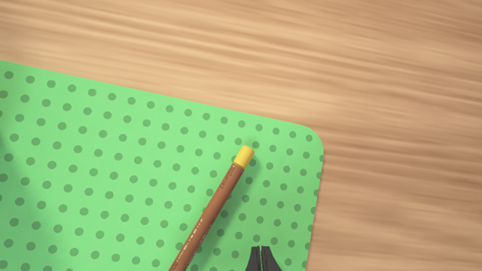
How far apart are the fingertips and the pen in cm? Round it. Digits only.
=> 3
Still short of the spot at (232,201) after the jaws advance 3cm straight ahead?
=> Nope.
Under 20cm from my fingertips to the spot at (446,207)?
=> Yep.
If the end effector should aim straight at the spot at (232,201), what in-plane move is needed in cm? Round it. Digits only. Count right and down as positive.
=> (-2, -2)
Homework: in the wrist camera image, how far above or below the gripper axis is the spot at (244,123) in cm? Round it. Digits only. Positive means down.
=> -6
